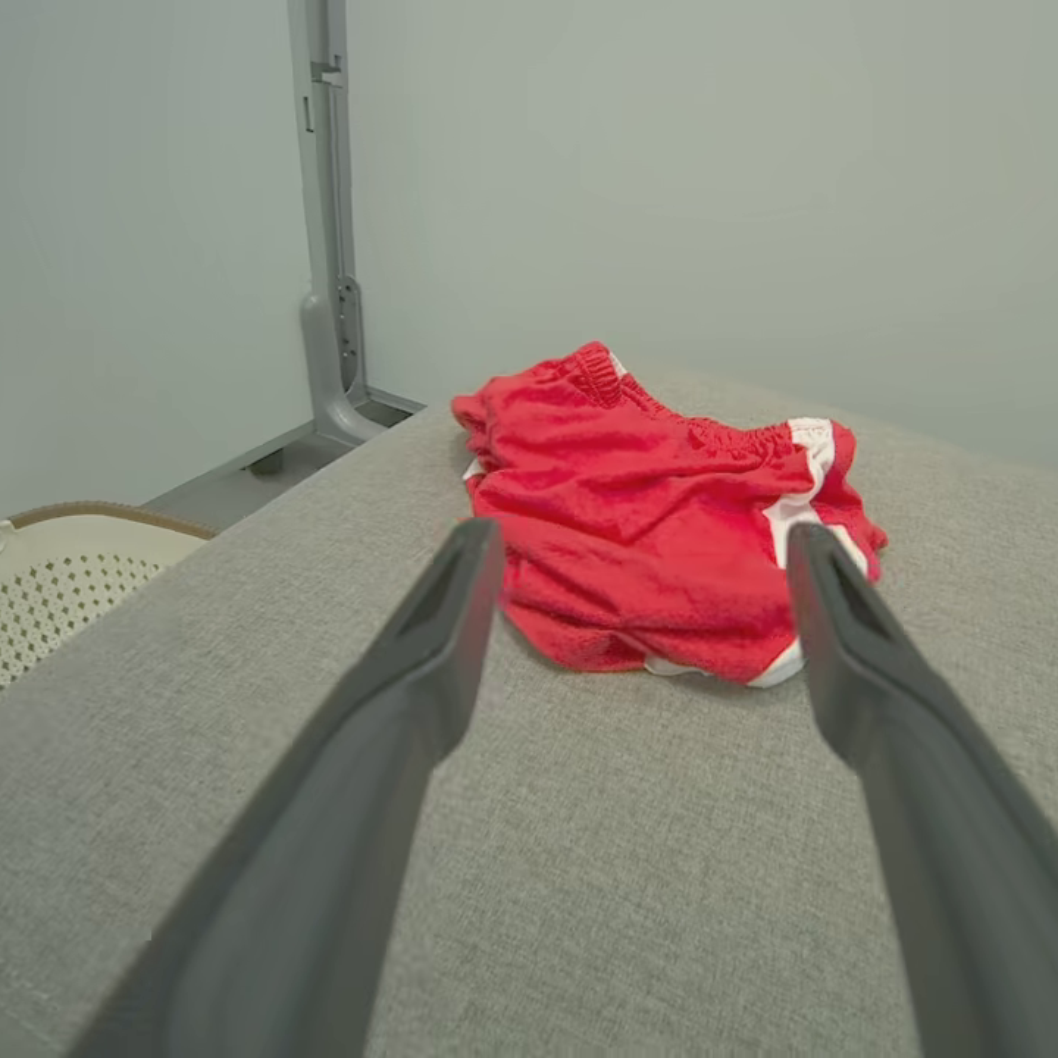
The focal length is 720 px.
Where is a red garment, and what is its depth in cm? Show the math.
Pixel: (644, 501)
Edges: (471, 495), (882, 532)
Apparent span = sqrt((882 - 471)^2 + (532 - 495)^2) = 413 px
Physical span ≈ 18.7 cm
Depth = focal length * physical span / apparent span = 720 * 18.7 / 413 = 32.6 cm
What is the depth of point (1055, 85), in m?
0.612
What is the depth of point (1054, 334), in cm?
70.0
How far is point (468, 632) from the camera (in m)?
0.086
